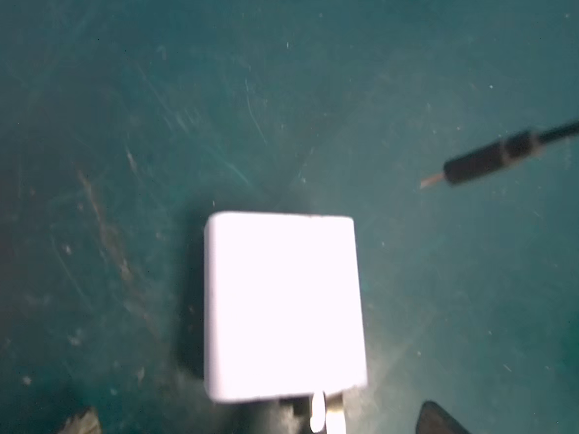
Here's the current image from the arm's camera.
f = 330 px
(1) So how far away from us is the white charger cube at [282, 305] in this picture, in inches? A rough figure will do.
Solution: That's 4 inches.
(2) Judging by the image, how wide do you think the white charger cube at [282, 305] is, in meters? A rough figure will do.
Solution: Probably around 0.05 meters.
